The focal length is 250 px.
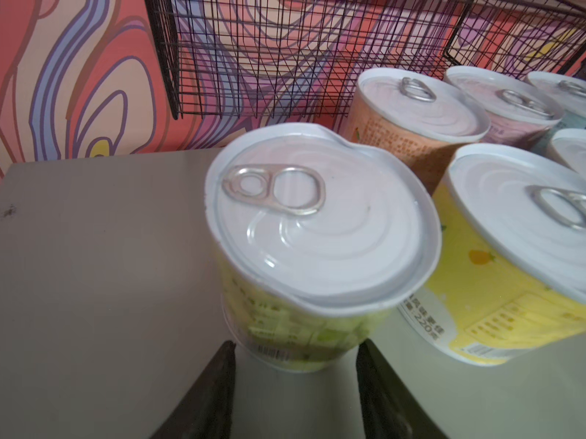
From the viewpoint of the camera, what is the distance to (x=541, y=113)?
152 mm

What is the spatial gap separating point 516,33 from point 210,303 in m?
0.596

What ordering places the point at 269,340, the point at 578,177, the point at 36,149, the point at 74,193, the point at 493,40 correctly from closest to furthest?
the point at 269,340 → the point at 578,177 → the point at 74,193 → the point at 36,149 → the point at 493,40

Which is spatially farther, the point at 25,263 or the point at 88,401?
the point at 25,263

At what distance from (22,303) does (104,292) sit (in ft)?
0.098

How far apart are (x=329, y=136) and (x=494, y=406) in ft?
0.418

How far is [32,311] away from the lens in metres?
0.104

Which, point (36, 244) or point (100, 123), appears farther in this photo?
point (100, 123)

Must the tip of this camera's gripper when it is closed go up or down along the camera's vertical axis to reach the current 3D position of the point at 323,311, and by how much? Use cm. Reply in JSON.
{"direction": "up", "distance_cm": 2.8}

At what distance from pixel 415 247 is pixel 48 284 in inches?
6.03

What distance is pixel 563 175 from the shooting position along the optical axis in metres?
0.107

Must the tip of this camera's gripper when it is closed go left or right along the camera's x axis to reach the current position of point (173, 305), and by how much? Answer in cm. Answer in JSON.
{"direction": "left", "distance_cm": 5.5}

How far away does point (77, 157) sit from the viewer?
35.4 centimetres

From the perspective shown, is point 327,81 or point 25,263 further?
point 327,81

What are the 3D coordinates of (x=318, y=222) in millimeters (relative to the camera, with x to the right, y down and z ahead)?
(8, 1, 78)

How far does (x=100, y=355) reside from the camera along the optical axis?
0.098 m

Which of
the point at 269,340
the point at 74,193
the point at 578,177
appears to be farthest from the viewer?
the point at 74,193

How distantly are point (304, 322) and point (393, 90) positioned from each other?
0.445ft

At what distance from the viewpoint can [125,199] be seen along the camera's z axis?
0.479 ft

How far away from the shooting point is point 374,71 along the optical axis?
0.503 feet

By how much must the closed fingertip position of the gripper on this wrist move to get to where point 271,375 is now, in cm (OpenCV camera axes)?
(-0.9, 1.0, 0.6)

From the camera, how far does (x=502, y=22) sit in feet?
1.255

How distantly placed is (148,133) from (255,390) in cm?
37.3

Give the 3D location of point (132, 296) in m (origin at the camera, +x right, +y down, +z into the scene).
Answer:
(-0.073, 0.033, 0.113)

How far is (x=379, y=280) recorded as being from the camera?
6.9cm

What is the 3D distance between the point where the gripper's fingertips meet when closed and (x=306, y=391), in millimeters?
16

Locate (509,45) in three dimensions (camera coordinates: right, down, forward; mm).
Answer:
(373, -281, 414)
